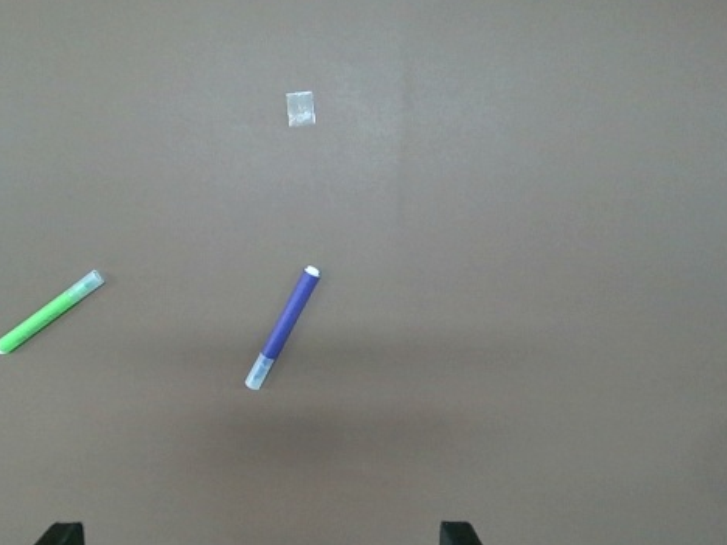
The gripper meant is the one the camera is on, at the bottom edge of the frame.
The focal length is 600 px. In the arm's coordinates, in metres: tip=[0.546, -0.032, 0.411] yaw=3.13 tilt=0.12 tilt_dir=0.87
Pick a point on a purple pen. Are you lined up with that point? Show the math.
Purple pen: pixel (283, 328)
Where the gripper would land: (325, 292)
Gap right in the picture ≈ -0.040 m
Gap up in the picture ≈ -0.033 m
Picture right, in the arm's axes = (cos(yaw), sin(yaw)) = (cos(3.13), sin(3.13)) = (-1.000, 0.012)
Picture up, in the arm's axes = (-sin(yaw), cos(yaw)) = (-0.012, -1.000)
Move = gap right × picture right + gap up × picture up = -0.040 × (-1.000, 0.012) + (-0.033) × (-0.012, -1.000) = (0.040, 0.033) m
Goal = tip + move = (0.546, -0.032) + (0.040, 0.033) = (0.586, 0.001) m
Distance to move = √(0.040² + 0.033²) = 0.052 m
Lined up (within 0.02 m)? 0.052 ≥ 0.02, so no
